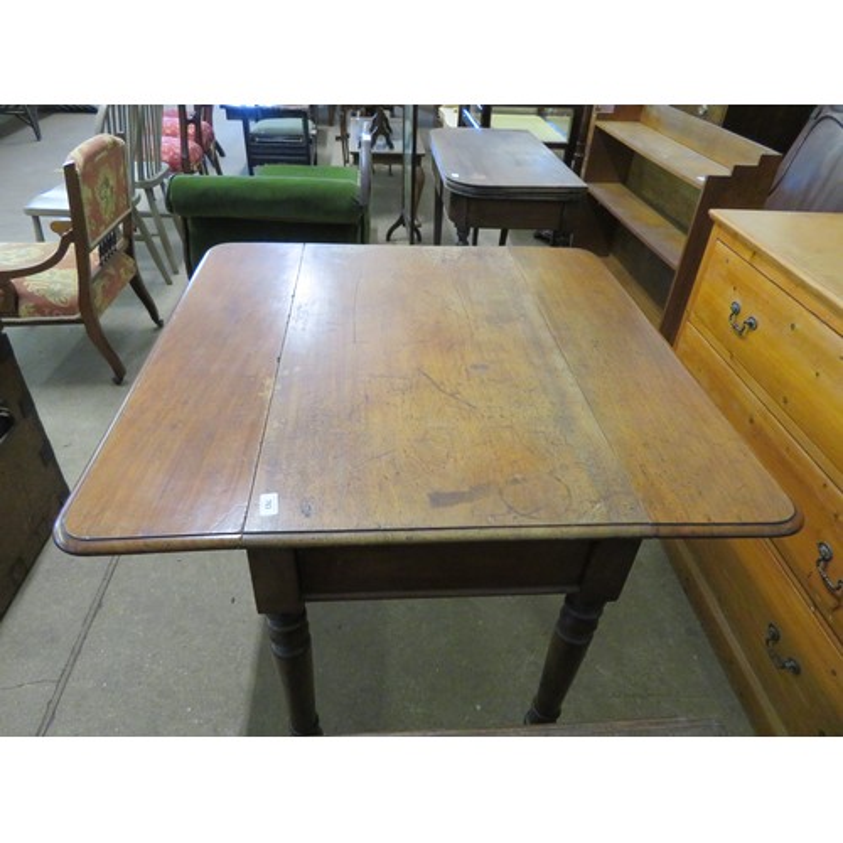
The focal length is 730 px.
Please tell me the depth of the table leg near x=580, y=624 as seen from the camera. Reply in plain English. It's 4.8 ft away.
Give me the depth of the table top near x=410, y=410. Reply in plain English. Roughly 4.6 ft from the viewpoint.
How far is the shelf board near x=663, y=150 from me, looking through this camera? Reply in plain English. Approximately 8.6 ft.
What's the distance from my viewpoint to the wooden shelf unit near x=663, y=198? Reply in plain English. The camera is 9.5 ft from the wooden shelf unit near x=663, y=198.
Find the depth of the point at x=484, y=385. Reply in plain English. Around 4.8 ft.
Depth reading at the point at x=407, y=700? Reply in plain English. Looks like 5.9 ft.
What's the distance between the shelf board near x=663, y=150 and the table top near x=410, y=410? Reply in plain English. About 5.8 ft, straight-line.
